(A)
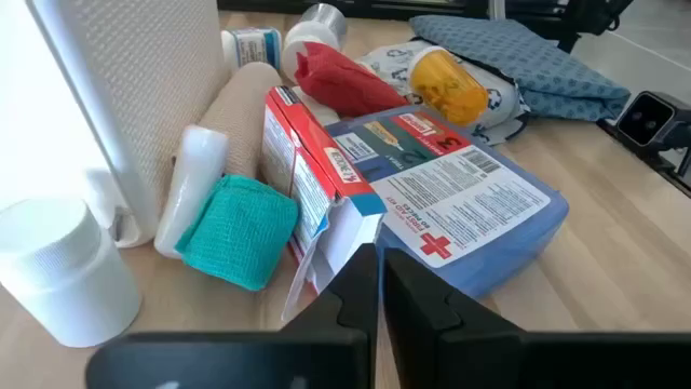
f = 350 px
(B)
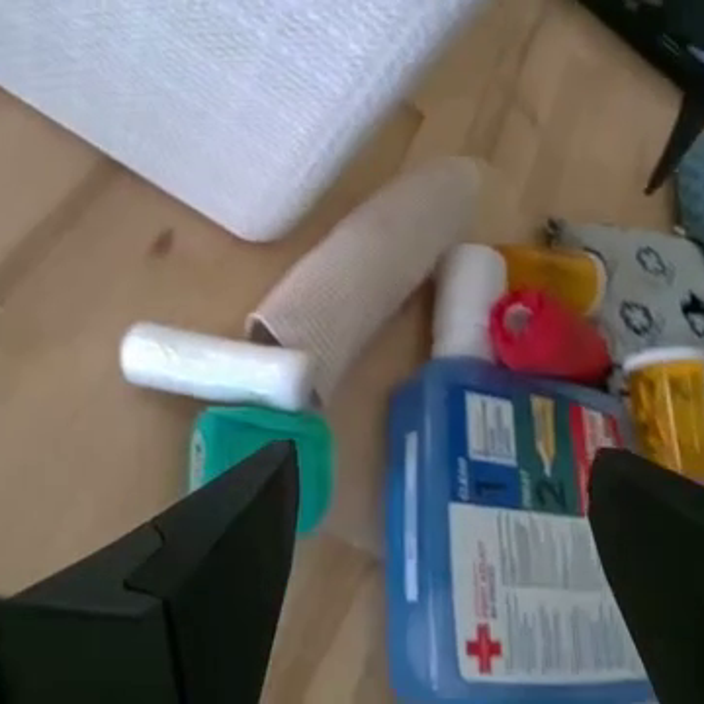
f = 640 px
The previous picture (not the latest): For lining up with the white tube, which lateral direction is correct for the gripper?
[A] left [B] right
[A]
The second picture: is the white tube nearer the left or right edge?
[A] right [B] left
[B]
